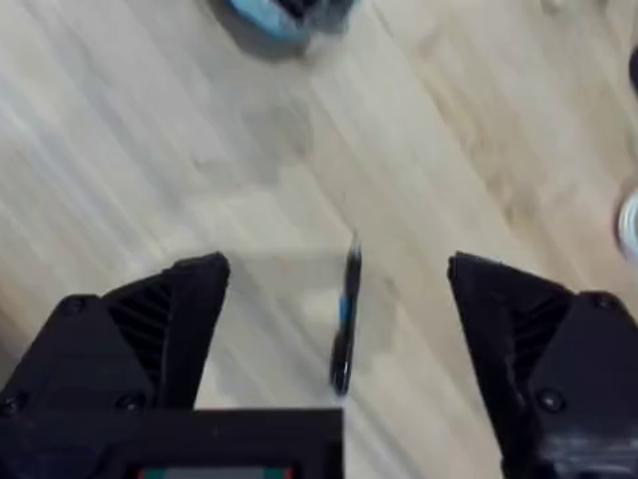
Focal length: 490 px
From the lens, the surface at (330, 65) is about 427 millimeters away.
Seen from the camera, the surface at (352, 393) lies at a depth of 442 millimeters.
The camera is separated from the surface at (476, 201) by 461 millimeters.
